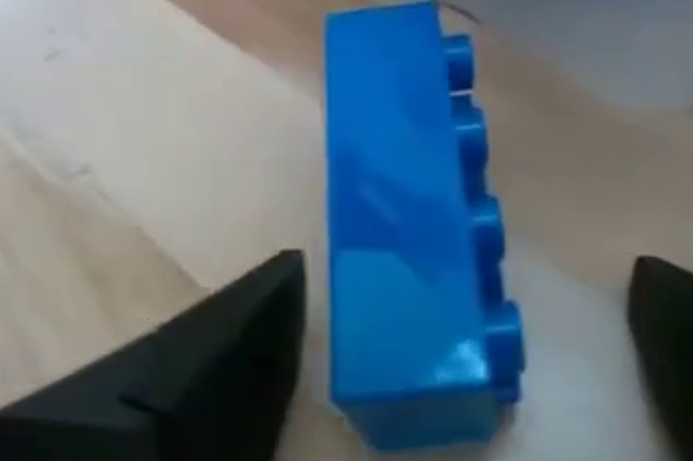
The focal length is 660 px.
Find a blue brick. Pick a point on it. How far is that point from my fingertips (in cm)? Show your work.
Where the fingertips would meet: pixel (474, 282), depth ≈ 10.9 cm
Blue brick: pixel (413, 215), depth ≈ 8.6 cm
Forward = object depth − fingertip depth = 8.6 − 10.9 = -2.3 cm
Right of the fingertips ≈ -1.0 cm
Down from the fingertips ≈ -1.3 cm
Straight-line distance = √(forward² + right² + down²) = √((-2.3)² + (-1.0)² + (-1.3)²) = 2.8 cm
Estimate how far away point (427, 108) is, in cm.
9.6
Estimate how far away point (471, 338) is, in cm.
7.7
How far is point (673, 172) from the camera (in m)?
0.12
